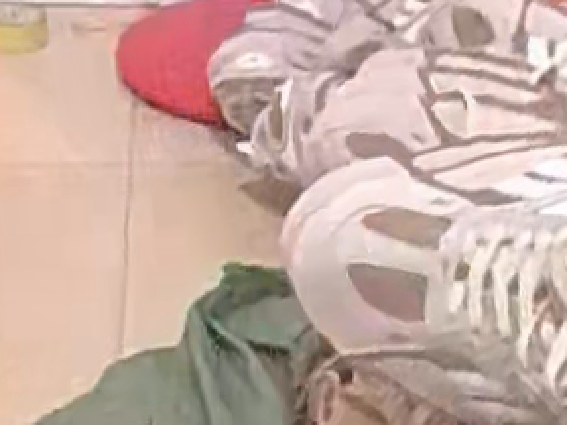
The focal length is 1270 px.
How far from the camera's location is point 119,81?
2.07m

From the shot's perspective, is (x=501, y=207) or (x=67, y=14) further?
(x=67, y=14)

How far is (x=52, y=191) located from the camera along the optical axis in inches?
71.94

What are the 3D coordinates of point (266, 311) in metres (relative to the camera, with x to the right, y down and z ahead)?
(-0.017, 0.102, 1.307)

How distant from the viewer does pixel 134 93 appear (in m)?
2.01

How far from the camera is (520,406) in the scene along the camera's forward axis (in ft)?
2.36

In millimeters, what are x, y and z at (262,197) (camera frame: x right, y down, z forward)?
(-27, -20, 1679)

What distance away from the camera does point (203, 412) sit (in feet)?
3.89

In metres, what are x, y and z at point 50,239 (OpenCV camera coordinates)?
(-0.339, 0.038, 1.866)

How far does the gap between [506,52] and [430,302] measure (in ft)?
0.82

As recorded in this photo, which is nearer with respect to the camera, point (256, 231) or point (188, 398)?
point (188, 398)

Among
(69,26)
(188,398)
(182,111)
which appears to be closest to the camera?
(188,398)

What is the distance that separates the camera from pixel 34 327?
1.89 metres

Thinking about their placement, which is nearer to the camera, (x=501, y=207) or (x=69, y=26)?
(x=501, y=207)

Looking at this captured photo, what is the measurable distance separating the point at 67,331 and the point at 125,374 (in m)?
0.66

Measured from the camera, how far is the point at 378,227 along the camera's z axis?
74.1 cm

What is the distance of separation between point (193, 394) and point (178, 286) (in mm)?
631

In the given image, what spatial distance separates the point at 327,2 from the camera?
1.73 meters

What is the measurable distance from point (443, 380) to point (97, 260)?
118.9cm

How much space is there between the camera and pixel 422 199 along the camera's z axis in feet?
2.48

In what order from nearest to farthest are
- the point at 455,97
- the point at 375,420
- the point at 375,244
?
the point at 375,244 < the point at 455,97 < the point at 375,420

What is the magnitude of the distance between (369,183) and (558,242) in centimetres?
14.5

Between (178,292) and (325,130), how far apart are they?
1006 millimetres
